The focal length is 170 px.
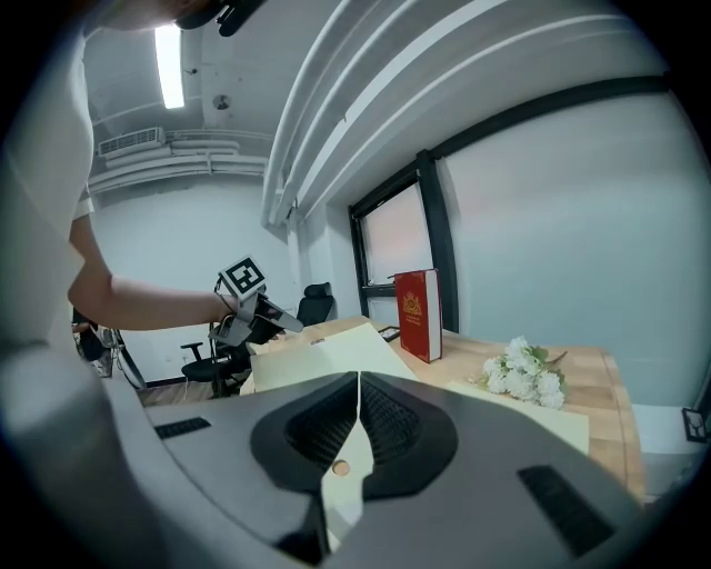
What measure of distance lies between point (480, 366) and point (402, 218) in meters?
1.116

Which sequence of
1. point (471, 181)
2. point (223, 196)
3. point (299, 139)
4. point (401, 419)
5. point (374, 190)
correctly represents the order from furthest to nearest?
point (223, 196), point (299, 139), point (374, 190), point (471, 181), point (401, 419)

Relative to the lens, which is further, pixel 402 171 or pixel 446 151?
pixel 402 171

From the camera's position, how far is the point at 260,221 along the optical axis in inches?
79.57

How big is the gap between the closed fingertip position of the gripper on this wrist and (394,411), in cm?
4.5

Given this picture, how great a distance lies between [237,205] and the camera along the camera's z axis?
6.192ft

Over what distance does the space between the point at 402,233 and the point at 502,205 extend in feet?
2.307

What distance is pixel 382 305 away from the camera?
153.2 cm

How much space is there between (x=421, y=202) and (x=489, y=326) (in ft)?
2.925

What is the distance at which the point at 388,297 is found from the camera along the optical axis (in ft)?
4.753

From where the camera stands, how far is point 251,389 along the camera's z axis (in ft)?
1.300

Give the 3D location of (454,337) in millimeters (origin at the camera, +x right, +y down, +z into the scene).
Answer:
(371, 187, 583)

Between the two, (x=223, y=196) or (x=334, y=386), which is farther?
(x=223, y=196)

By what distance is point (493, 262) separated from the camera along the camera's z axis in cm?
74.8

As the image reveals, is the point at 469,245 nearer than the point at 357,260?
Yes

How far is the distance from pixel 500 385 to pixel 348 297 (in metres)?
1.433

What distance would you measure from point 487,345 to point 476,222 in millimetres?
685

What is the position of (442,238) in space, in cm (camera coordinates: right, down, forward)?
(48.7, -29.3, 89.1)

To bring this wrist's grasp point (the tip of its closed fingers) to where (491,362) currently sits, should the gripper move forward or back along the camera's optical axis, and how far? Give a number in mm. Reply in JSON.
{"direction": "forward", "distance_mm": 186}

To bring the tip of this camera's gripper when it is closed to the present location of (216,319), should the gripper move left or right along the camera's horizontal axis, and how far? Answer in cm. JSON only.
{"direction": "left", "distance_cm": 25.4}

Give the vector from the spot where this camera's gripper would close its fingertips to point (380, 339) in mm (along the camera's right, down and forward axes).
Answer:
(64, 80, 322)

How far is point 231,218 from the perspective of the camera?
1858mm

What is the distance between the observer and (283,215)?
1.887 meters

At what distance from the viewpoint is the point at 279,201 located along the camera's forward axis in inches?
65.97

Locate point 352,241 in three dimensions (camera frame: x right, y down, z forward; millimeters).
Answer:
(-59, -477, 1658)

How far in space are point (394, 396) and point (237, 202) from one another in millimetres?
2783

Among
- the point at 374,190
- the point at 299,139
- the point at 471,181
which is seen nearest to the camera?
the point at 471,181
